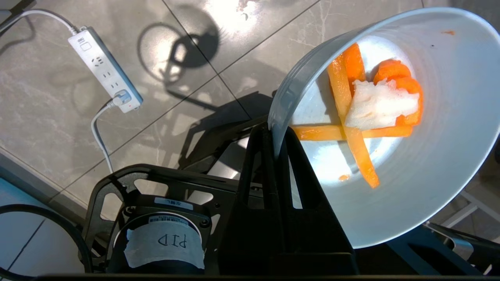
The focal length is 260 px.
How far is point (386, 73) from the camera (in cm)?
12.8
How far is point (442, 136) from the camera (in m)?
0.134
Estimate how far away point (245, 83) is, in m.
0.742
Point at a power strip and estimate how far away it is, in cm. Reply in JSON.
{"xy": [86, 42], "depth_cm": 59.7}
